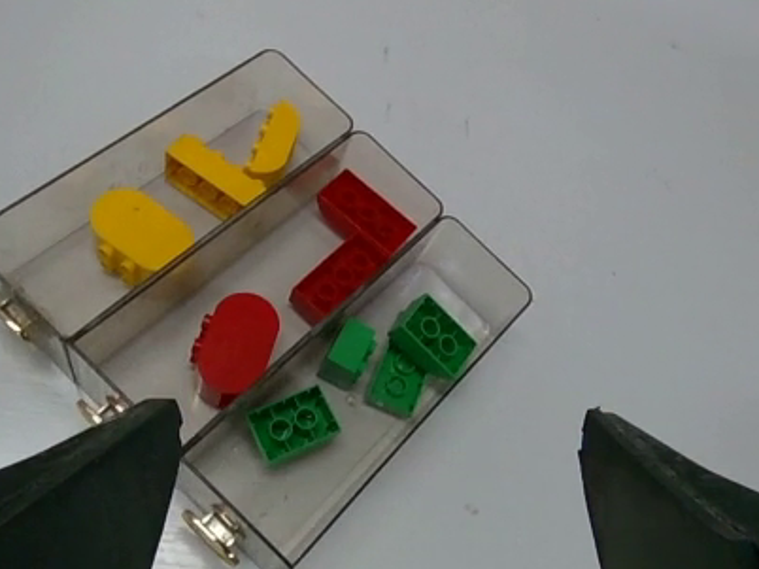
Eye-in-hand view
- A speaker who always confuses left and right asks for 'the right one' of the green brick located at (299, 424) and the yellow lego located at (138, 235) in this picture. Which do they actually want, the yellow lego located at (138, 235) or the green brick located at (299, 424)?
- The yellow lego
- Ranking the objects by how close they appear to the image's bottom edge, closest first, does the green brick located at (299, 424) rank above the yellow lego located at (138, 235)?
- Yes
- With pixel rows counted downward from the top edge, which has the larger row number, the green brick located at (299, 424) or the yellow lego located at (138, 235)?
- The green brick
